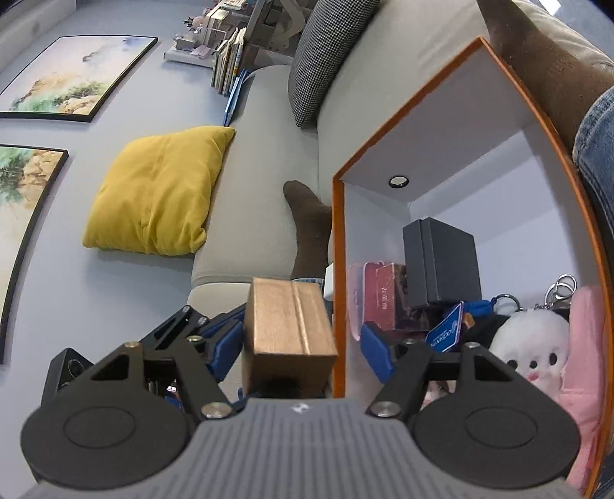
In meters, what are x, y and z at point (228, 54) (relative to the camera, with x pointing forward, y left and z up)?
(0.960, 0.309, 0.875)

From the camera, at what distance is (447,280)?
0.638 ft

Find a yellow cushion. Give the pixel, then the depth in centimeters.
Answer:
[157,200], 68.6 centimeters

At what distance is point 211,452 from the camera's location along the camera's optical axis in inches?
1.63

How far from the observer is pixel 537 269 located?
0.546ft

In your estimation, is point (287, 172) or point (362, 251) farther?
point (287, 172)

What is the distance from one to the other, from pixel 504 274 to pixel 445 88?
15.8 centimetres

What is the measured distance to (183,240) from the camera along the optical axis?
0.696 metres

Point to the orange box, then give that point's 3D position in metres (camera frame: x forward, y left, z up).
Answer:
(337,269), at (0.256, -0.034, -0.009)

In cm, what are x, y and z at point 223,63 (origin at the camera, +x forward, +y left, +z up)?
(101.3, 34.4, 86.6)

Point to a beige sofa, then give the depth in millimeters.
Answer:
[268,153], 764 millimeters

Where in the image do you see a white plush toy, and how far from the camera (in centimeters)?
(532, 347), 10.9 centimeters

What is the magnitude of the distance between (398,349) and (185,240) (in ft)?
2.272

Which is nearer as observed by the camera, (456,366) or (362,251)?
(456,366)

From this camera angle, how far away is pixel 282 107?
0.857 metres

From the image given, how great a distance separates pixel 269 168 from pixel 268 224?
0.582 feet

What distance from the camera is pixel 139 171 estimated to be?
2.320ft

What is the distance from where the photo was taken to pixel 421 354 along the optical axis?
8.1cm

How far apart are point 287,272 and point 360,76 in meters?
0.469

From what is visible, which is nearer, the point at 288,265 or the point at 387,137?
the point at 387,137

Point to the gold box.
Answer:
[289,324]

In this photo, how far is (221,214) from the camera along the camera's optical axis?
2.289 feet

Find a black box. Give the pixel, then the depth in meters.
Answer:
[441, 265], 0.195 meters
